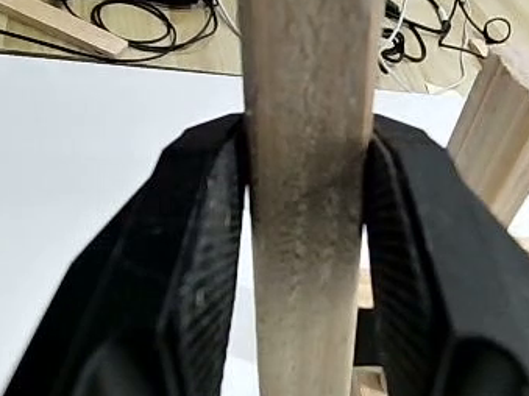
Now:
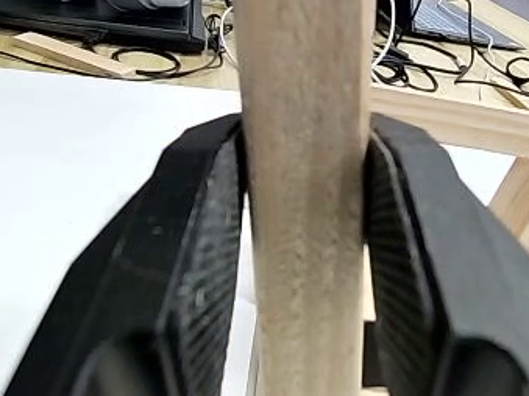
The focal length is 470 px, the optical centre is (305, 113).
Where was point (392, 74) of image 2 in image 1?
[390, 45]
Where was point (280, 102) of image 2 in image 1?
moved
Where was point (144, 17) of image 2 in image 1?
out of view
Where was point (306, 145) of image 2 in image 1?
moved
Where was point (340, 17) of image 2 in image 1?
moved
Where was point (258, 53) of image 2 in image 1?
moved
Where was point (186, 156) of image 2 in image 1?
on the gripper
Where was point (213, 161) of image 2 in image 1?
on the gripper
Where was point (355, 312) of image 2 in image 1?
on the gripper
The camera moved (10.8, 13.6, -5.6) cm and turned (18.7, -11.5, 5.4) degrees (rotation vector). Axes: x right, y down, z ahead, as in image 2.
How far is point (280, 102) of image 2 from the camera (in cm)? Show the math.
In image 1: it moved, so can't triangulate
Depth: about 8.0 cm
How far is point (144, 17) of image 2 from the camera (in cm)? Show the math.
In image 1: out of view, so can't triangulate
Depth: about 57.1 cm
